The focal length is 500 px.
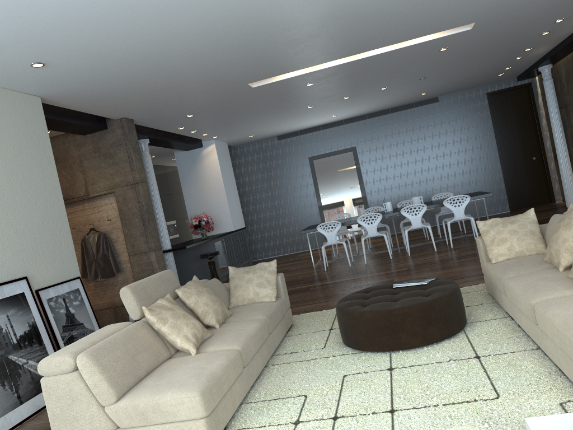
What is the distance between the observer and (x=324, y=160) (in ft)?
40.4

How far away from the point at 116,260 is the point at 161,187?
237 inches

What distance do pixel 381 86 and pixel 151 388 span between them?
7357mm

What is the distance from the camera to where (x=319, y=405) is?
10.1 feet

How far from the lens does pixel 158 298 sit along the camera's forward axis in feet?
12.9

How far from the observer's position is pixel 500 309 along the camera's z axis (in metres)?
4.25

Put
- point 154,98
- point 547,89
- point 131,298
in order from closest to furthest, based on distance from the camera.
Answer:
point 131,298
point 154,98
point 547,89

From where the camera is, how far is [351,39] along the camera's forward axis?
5775mm

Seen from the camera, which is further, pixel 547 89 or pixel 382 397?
pixel 547 89

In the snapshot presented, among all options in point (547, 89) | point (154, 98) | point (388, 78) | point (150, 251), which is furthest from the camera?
point (547, 89)

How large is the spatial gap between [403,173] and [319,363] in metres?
8.78

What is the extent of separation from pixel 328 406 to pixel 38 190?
376cm

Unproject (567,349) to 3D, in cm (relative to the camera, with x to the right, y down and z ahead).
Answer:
(144, 69, 255)

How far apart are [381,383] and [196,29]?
3.36 meters

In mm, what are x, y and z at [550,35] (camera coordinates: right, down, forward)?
(4161, -2823, 7810)

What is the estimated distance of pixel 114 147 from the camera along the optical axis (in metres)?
7.23

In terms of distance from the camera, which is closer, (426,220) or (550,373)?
(550,373)

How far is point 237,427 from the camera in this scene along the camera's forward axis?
119 inches

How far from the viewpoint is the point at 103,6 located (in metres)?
3.67

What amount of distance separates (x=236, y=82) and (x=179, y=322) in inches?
153

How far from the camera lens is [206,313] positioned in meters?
4.16

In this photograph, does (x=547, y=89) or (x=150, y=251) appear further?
(x=547, y=89)

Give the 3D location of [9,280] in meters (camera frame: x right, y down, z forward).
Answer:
(-2.50, 0.59, 4.48)
